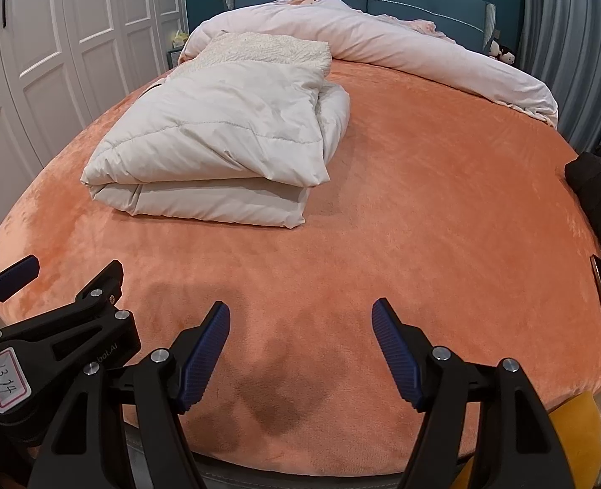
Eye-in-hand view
Is distance camera to point (135, 151) smaller than 40 cm?
=> yes
Looking at this photo, what's the depth of the pale pink duvet @ (405, 50)? A rough figure will do.
=> 66 cm
What depth would a depth sensor at the camera report for point (246, 238)? A rough figure will do.
=> 22 cm
